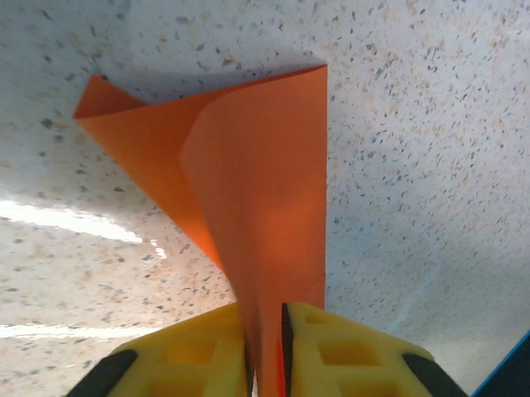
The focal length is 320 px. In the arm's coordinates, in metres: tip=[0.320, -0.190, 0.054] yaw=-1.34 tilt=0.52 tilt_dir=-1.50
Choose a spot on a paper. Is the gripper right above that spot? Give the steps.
Paper: pixel (228, 159)
Spot straight below the gripper: (216, 238)
Error right in the picture ≈ 0.008 m
Error up in the picture ≈ 0.032 m
Picture right, in the arm's axes = (cos(yaw), sin(yaw)) = (cos(-1.34), sin(-1.34)) = (0.229, -0.973)
Picture up, in the arm's axes = (-sin(yaw), cos(yaw)) = (0.973, 0.229)
Move = error right * picture right + error up * picture up = 0.008 * (0.229, -0.973) + 0.032 * (0.973, 0.229) = (0.033, 0.000) m
Goal = tip + move = (0.320, -0.190) + (0.033, 0.000) = (0.353, -0.190) m
Distance to move = sqrt(0.033^2 + 0.000^2) = 0.033 m
Lined up (within 0.02 m)? 0.033 >= 0.02, so no
